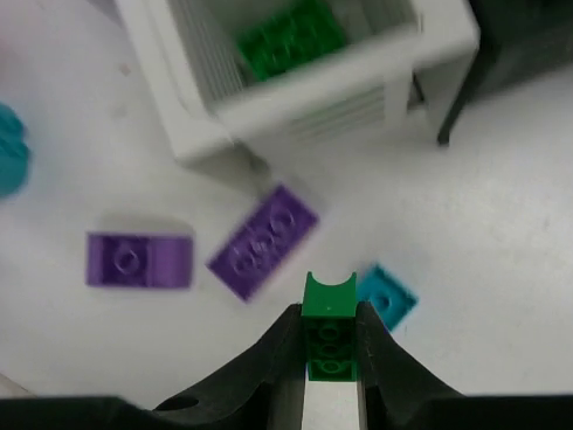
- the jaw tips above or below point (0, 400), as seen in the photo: above
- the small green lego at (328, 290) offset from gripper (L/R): 0.1 cm left
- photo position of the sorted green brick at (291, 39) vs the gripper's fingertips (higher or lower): higher
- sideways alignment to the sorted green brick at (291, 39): 2.3 cm left
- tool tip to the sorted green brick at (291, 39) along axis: 15.4 cm
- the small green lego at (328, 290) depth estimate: 14.3 cm
